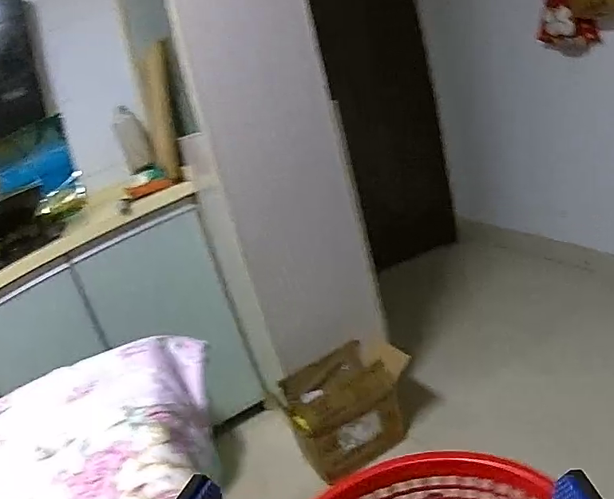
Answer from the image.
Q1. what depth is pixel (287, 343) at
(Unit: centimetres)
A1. That's 122.5 centimetres.

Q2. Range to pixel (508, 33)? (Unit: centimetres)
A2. Close to 182.7 centimetres.

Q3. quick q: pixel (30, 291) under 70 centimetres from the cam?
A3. No.

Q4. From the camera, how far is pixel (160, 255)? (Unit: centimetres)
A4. 131.1 centimetres, roughly.

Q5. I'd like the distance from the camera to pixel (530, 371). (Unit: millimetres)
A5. 1348 millimetres from the camera.

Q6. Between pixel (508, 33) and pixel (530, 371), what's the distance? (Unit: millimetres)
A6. Approximately 1407 millimetres.

